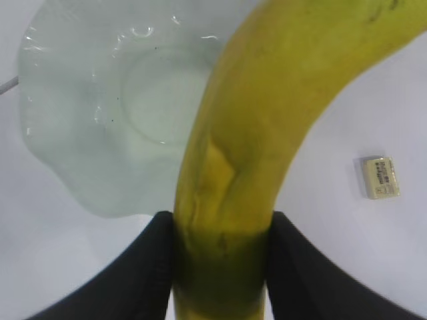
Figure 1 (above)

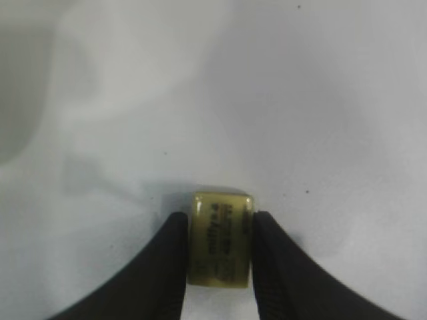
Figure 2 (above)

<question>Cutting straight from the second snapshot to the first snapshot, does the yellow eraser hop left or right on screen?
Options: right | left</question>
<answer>right</answer>
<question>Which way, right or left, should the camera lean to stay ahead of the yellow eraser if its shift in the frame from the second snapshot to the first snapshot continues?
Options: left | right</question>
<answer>right</answer>
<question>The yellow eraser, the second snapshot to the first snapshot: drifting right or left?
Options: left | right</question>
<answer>right</answer>
